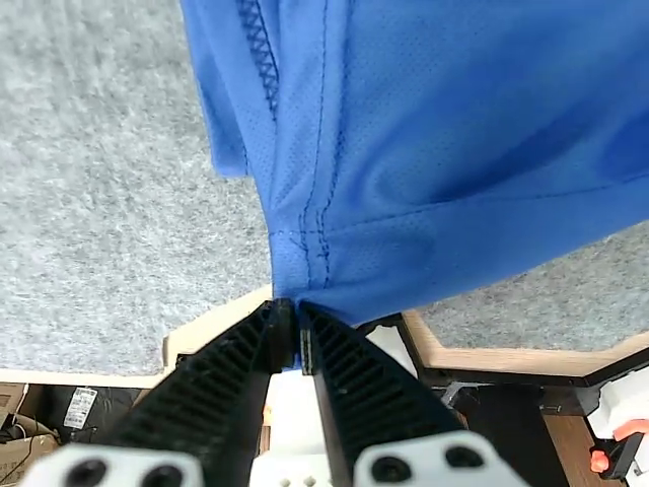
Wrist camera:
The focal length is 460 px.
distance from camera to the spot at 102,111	15.3 centimeters
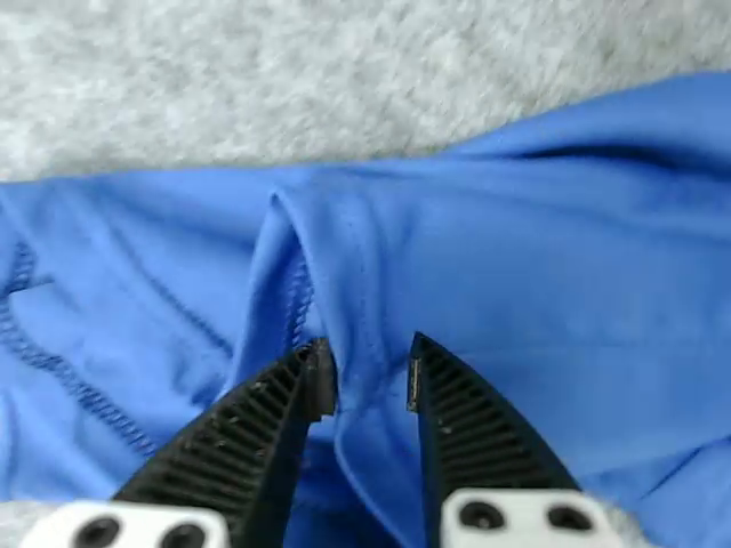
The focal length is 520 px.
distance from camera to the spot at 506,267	14.2 centimeters
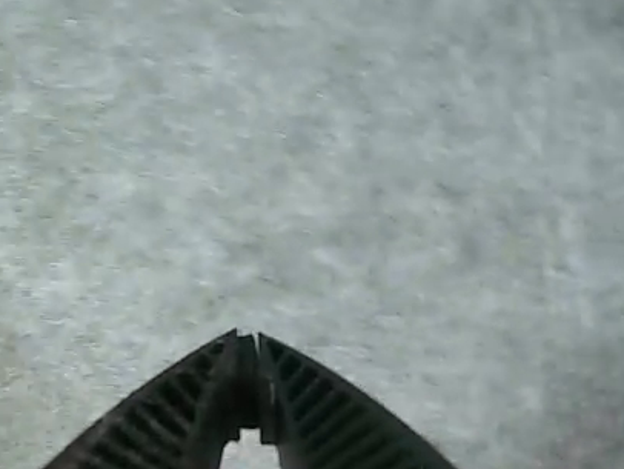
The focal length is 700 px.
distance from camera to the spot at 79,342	26.9 centimeters
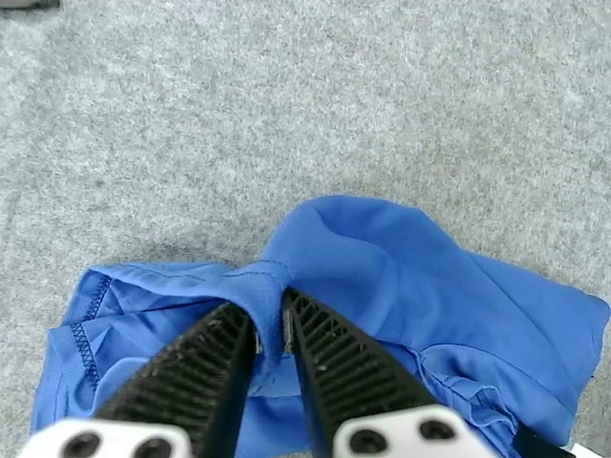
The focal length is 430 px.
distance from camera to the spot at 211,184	27.7 centimeters
